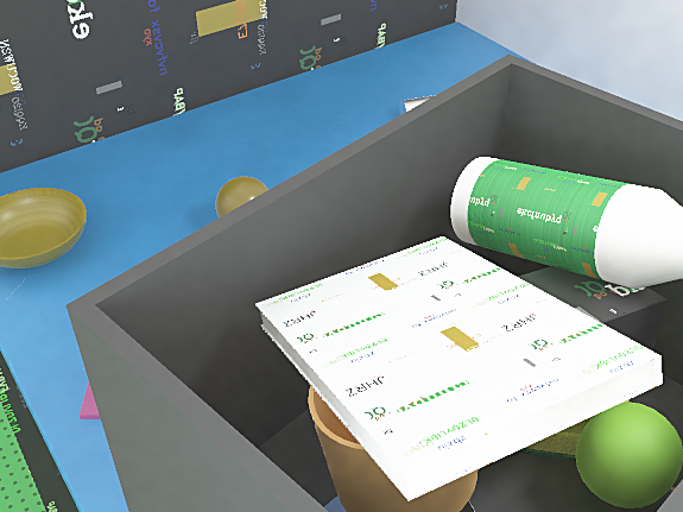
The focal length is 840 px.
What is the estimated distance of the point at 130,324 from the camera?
1.575 feet

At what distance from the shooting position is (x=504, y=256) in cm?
76.6

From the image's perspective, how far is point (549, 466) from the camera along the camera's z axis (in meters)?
0.630

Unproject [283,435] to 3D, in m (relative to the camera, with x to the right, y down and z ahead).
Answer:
(-0.045, 0.139, 0.654)

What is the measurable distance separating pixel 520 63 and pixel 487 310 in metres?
0.267

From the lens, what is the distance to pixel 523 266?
0.755m

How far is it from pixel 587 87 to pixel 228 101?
53.7 centimetres

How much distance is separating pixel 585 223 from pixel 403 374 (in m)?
0.192

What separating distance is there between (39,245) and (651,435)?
1.931ft

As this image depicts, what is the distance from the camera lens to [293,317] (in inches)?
19.78

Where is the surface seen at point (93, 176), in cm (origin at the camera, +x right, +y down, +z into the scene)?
(-27.5, -8.8, 92.8)

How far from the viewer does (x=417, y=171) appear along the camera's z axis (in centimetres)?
62.8

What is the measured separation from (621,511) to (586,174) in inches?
9.87

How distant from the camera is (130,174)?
0.931 meters

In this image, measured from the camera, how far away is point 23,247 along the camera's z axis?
0.829 m

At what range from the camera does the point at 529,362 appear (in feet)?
1.348

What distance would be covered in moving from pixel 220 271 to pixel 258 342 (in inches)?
3.29

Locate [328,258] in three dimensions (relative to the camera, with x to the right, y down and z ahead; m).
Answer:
(-0.009, 0.002, 0.595)
